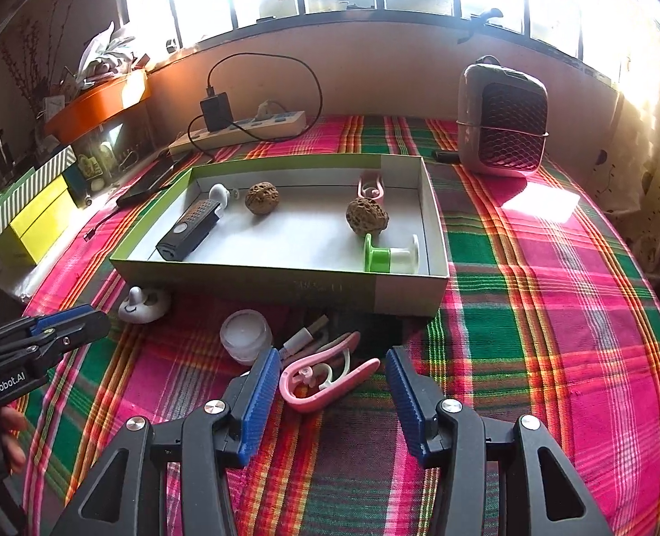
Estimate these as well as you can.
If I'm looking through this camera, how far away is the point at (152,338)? 15.8 centimetres
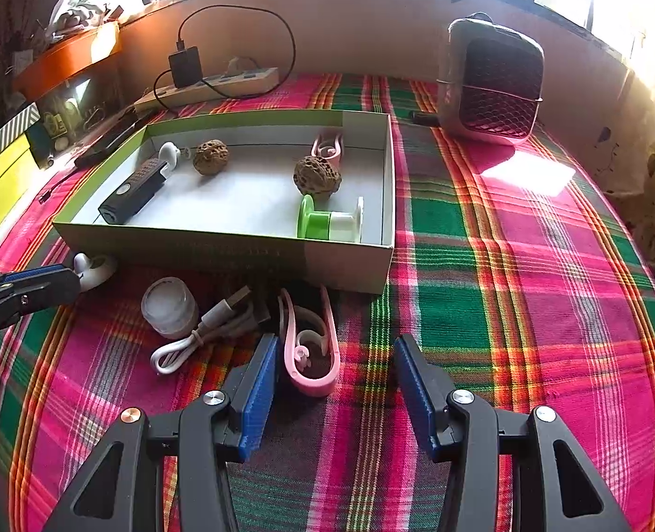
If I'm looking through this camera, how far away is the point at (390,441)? 9.9 centimetres
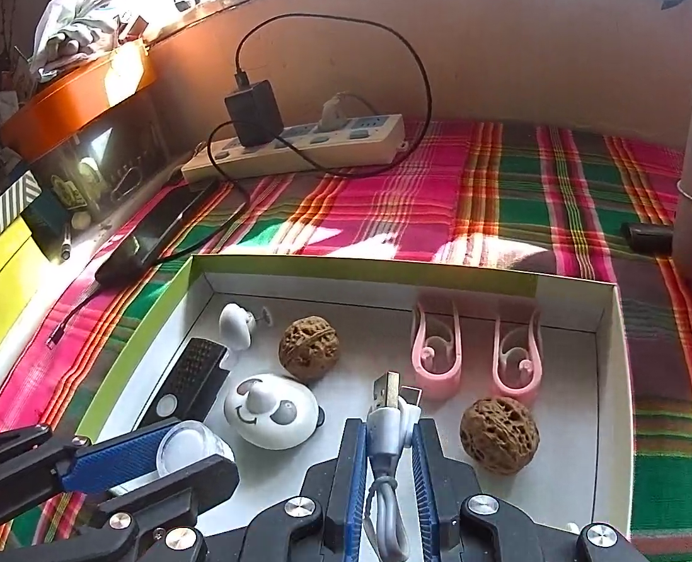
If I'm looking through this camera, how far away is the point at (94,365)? 24.7 centimetres
